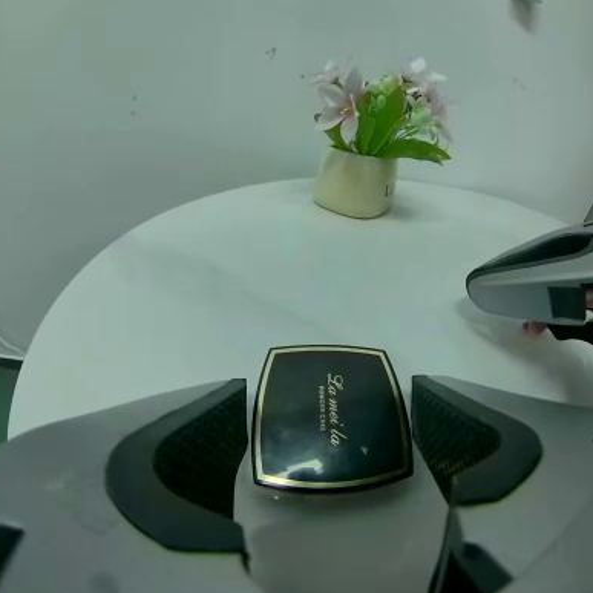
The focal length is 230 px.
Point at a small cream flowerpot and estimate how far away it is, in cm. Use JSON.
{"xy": [354, 184], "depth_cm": 26.4}
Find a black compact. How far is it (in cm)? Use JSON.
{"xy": [331, 419], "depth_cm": 9.1}
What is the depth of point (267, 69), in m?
0.309
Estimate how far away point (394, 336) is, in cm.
14.8
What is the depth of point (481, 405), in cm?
6.4
